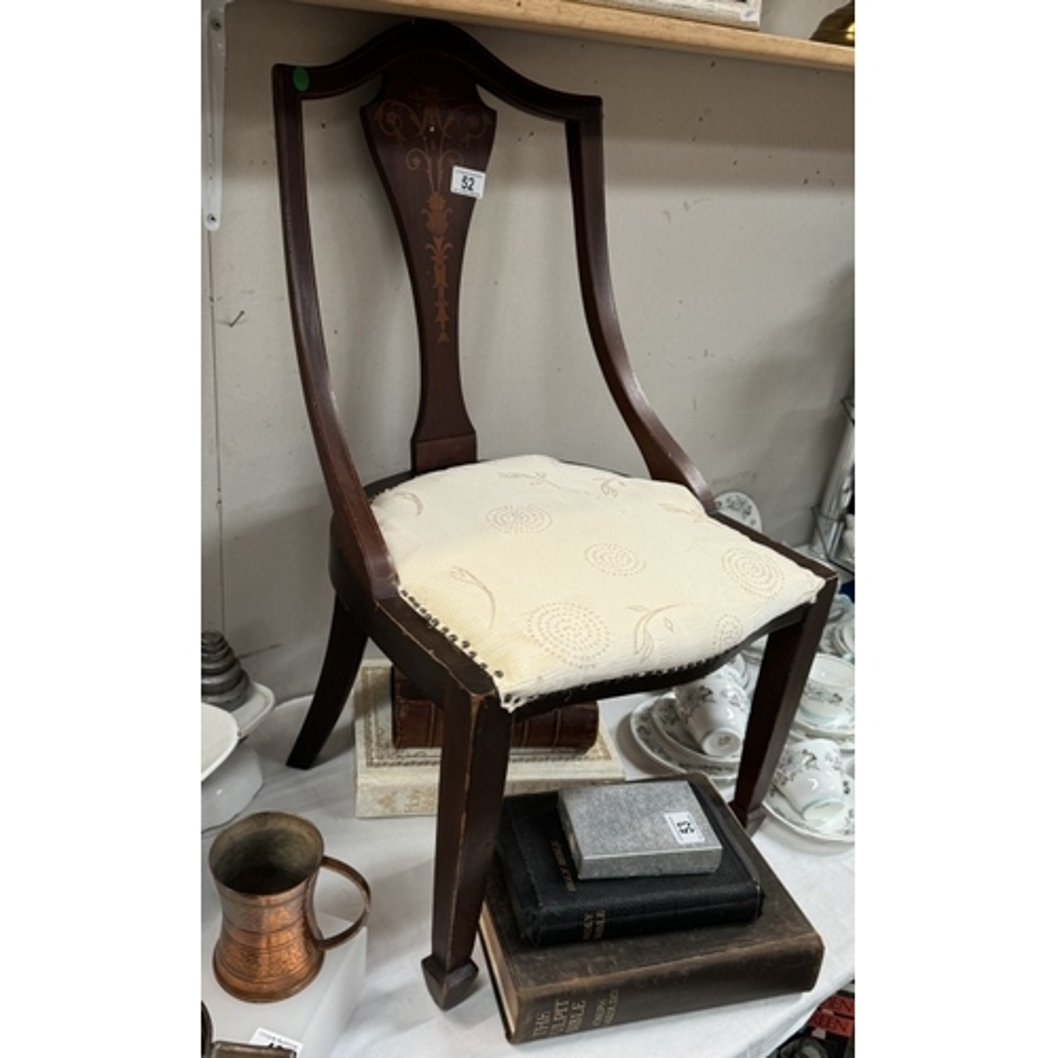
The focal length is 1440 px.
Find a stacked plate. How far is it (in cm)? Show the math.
Pixel: (678, 739)
Edge pixels: (640, 748), (750, 684)
Size in the image = sqrt((750 - 640)**2 + (748 - 684)**2) = 127 px
Real size ~ 13.4 cm
Distance = focal length * real size / size in the image = 1440 * 13.4 / 127 = 151.9 cm
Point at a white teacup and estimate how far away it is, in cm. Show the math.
Pixel: (714, 714)
Edge pixels: (703, 678), (728, 756)
Size in the image = sqrt((728 - 703)**2 + (756 - 678)**2) = 82 px
Real size ~ 8.5 cm
Distance = focal length * real size / size in the image = 1440 * 8.5 / 82 = 149.3 cm
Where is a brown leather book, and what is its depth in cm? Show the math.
Pixel: (646, 963)
Edge pixels: (494, 984), (819, 938)
Size in the image = sqrt((819 - 494)**2 + (984 - 938)**2) = 328 px
Real size ~ 26.8 cm
Distance = focal length * real size / size in the image = 1440 * 26.8 / 328 = 117.7 cm
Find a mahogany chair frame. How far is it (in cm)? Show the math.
Pixel: (443, 443)
Edge pixels: (409, 28), (468, 984)
Size in the image = sqrt((468 - 409)**2 + (984 - 28)**2) = 958 px
Real size ~ 86.7 cm
Distance = focal length * real size / size in the image = 1440 * 86.7 / 958 = 130.3 cm
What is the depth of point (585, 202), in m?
1.426
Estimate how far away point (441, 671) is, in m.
1.113
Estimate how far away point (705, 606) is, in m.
1.175
